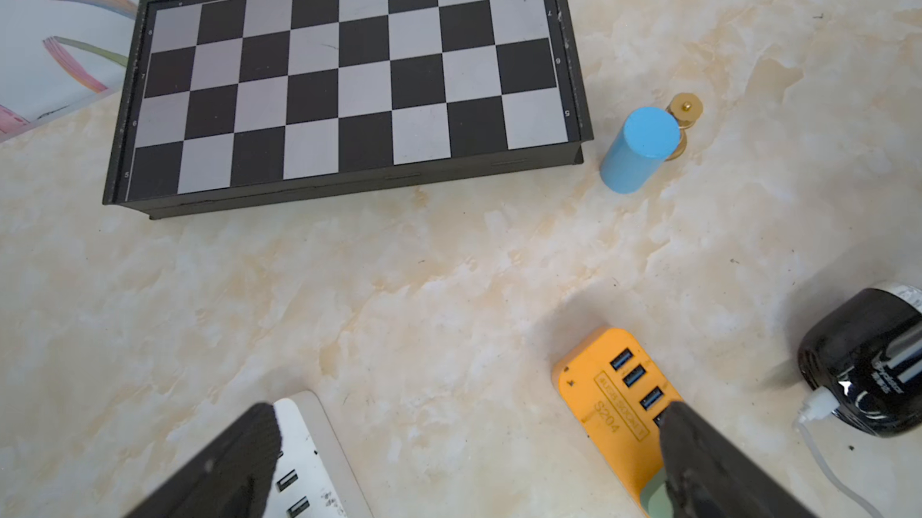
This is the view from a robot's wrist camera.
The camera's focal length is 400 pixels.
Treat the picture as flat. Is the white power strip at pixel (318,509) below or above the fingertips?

The white power strip at pixel (318,509) appears below the fingertips in the picture.

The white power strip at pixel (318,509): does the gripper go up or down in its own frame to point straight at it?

Shift down.

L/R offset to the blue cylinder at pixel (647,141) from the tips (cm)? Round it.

9 centimeters to the right, approximately.

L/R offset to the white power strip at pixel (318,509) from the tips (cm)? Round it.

8 centimeters to the left, approximately.

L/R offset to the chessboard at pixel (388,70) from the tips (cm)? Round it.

6 centimeters to the left, approximately.

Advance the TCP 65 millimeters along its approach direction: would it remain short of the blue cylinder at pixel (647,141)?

Yes

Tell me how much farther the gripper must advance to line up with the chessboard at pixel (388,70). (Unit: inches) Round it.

8 inches ahead.

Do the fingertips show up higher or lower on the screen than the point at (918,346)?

In the picture, the fingertips appear lower than the point at (918,346).

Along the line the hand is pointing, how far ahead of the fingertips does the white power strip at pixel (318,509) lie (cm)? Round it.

6 centimeters ahead.

